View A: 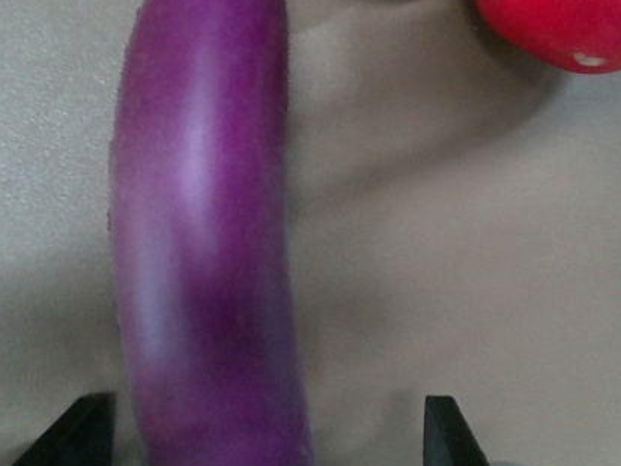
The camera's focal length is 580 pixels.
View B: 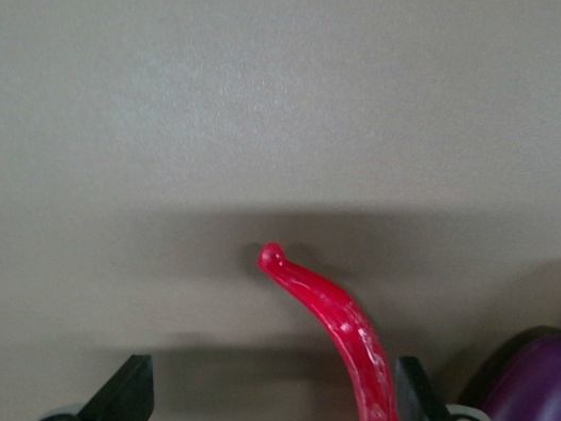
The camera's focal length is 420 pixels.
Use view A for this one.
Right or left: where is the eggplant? left
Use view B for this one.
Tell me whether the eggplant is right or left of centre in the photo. right
